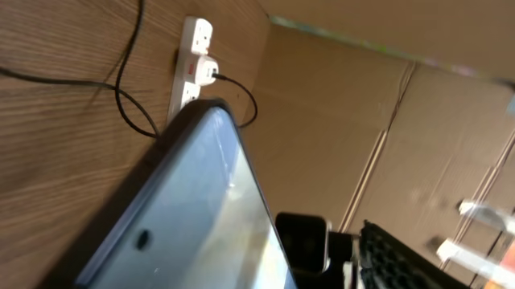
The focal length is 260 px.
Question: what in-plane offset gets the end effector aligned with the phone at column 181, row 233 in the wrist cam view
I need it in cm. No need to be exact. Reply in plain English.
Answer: 1 centimeter to the left and 3 centimeters up should do it.

